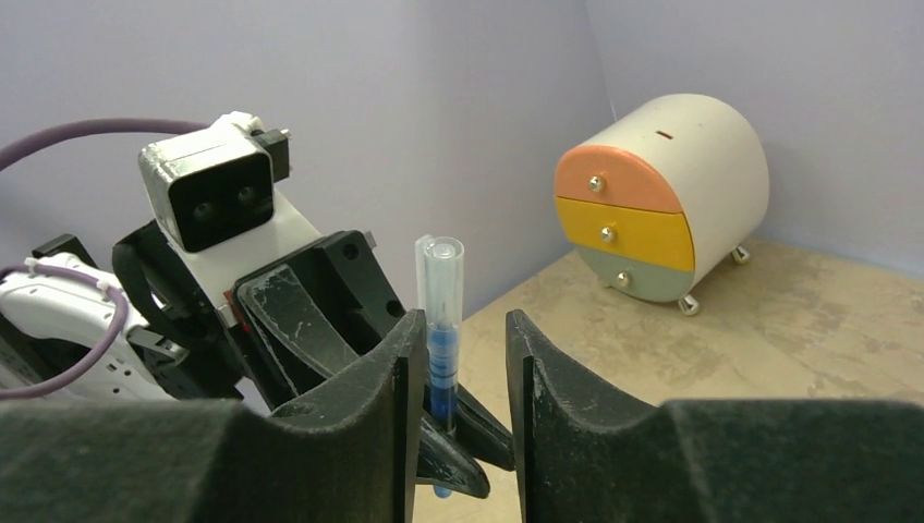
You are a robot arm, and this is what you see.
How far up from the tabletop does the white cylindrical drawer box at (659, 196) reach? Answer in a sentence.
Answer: I'd say 0.250 m.
